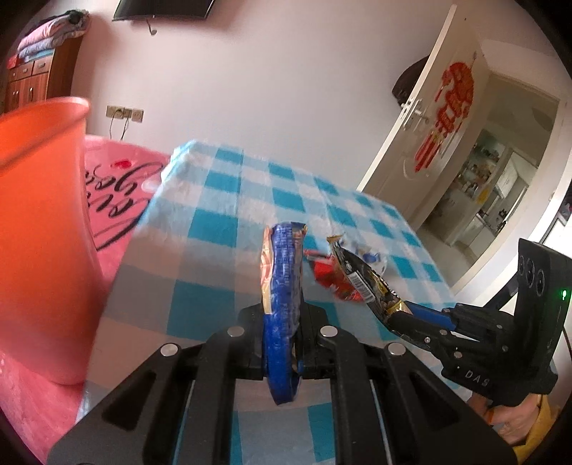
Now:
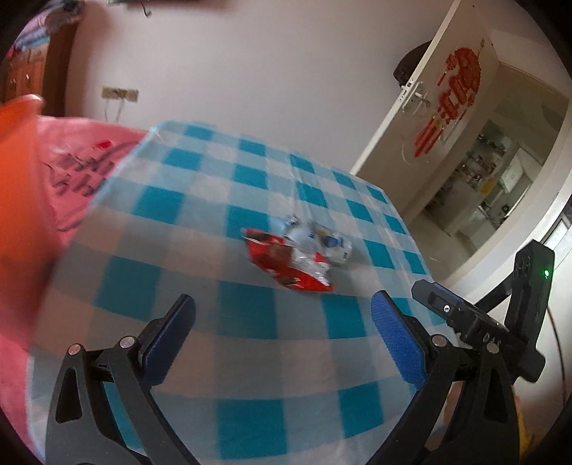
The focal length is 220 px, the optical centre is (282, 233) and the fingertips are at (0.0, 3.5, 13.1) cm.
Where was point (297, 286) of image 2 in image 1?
[355, 298]
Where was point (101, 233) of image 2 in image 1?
[157, 256]
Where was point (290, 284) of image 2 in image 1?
[347, 297]
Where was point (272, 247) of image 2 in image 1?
[334, 266]
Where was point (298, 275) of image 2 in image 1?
[354, 290]
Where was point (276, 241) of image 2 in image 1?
[333, 260]
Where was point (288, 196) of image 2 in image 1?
[324, 218]
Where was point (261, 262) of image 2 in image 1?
[325, 280]
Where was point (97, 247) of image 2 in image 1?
[155, 271]
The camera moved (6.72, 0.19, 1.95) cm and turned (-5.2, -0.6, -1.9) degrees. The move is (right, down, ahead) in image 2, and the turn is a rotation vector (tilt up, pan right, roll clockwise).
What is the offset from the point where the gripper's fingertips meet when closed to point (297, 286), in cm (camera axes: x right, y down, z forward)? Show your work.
In image 1: (355, 298)
Lens distortion: too large to triangulate
Depth by eye ≈ 21.7 cm
Right of the camera = (x − centre x) × depth / focal length = (297 − 282) × 21.7 / 220 = 1.5 cm
Down from the camera = (y − centre y) × depth / focal length = (286 − 233) × 21.7 / 220 = 5.2 cm
Offset = (right, down, depth) − fingertips = (1.5, 5.2, 21.7) − (0.0, 3.5, 13.1) = (1.5, 1.7, 8.6) cm
Would closing now pinch that exact spot? no
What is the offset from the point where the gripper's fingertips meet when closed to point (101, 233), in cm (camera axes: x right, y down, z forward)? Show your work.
In image 1: (157, 256)
Lens distortion: too large to triangulate
Depth by eye ≈ 16.8 cm
Right of the camera ≈ -18.6 cm
Down from the camera ≈ -0.1 cm
Offset = (right, down, depth) − fingertips = (-18.6, -0.1, 16.8) − (0.0, 3.5, 13.1) = (-18.6, -3.6, 3.7) cm
Would closing now pinch that exact spot? no
